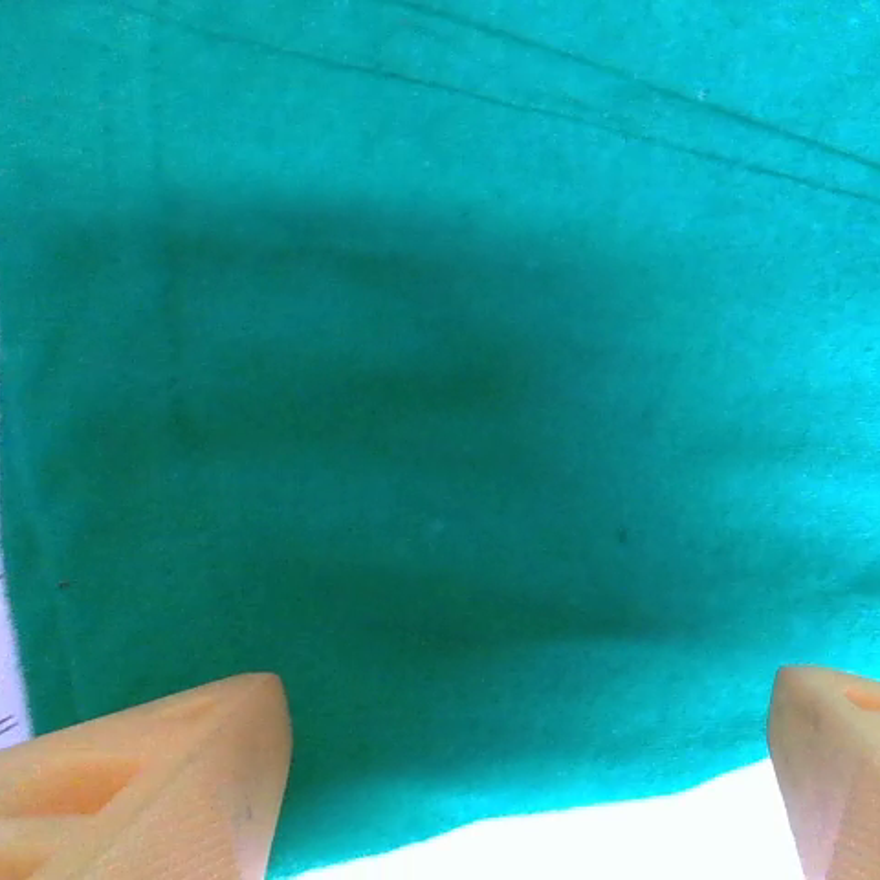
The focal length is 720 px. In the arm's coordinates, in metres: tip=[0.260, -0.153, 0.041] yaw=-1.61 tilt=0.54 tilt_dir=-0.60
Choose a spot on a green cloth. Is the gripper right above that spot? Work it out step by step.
Green cloth: at (516, 374)
Where the gripper would land: (483, 650)
Offset right in the picture ~ 0.006 m
Offset up in the picture ~ 0.044 m
Picture right, in the arm's axes = (cos(yaw), sin(yaw)) = (cos(-1.61), sin(-1.61)) = (-0.039, -0.999)
Picture up, in the arm's axes = (-sin(yaw), cos(yaw)) = (0.999, -0.039)
Move = offset right * picture right + offset up * picture up = 0.006 * (-0.039, -0.999) + 0.044 * (0.999, -0.039) = (0.044, -0.008) m
Target = tip + move = (0.260, -0.153) + (0.044, -0.008) = (0.304, -0.161) m
Length of the move = sqrt(0.044**2 + (-0.008)**2) = 0.045 m
Lined up (within 0.02 m)? 0.045 >= 0.02, so no
